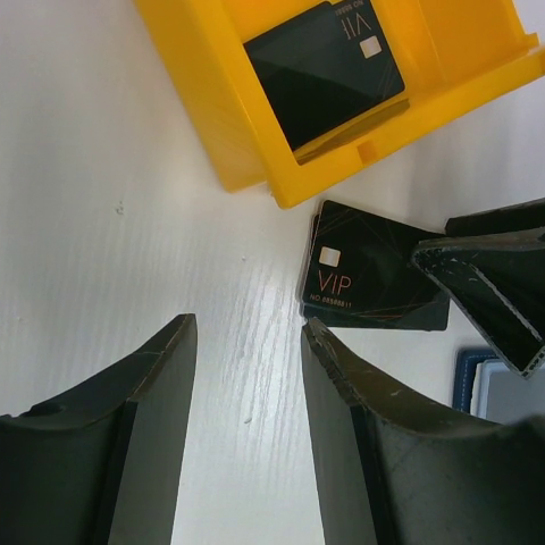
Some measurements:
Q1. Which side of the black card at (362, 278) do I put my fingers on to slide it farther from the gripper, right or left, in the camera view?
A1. left

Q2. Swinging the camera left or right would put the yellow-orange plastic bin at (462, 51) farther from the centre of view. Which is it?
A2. left

